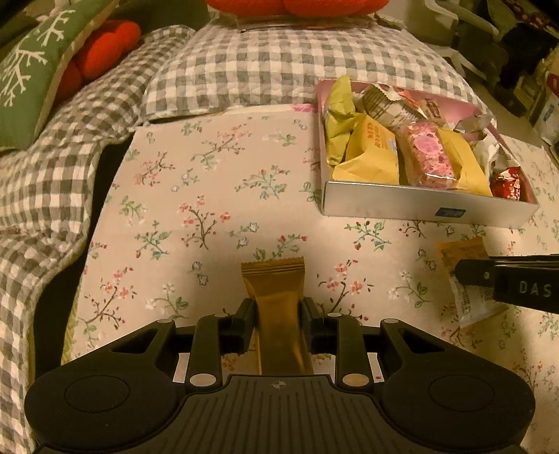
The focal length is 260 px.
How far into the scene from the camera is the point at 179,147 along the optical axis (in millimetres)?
292

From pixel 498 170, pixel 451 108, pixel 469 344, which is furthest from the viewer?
pixel 451 108

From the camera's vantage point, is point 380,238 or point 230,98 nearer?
point 380,238

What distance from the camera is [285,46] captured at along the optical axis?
0.299 m

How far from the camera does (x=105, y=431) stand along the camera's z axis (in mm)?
35

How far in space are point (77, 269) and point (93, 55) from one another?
1.377 ft

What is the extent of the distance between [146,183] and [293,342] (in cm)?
23.9

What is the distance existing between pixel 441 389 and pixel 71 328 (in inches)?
11.21

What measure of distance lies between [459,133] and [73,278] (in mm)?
460

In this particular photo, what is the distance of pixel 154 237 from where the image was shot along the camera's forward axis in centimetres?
23.0

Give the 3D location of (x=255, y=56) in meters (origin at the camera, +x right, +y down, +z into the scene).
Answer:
(-0.035, -0.258, 0.296)

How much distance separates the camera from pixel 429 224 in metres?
0.232

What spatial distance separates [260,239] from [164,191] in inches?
4.89

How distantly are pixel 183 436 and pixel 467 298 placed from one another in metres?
0.196

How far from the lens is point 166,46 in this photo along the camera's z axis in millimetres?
405

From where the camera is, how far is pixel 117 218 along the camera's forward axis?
9.58 inches

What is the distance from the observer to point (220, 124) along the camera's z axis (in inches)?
12.27

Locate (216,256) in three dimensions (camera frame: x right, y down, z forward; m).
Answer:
(-0.055, 0.013, 0.220)

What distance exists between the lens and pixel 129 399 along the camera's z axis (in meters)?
0.047

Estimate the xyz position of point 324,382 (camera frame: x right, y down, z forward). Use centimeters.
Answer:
(1.1, 3.7, 6.0)

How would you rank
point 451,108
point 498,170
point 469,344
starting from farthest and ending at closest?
point 451,108 > point 498,170 > point 469,344

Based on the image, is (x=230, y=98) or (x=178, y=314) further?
(x=230, y=98)

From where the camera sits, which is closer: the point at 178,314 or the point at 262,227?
the point at 178,314
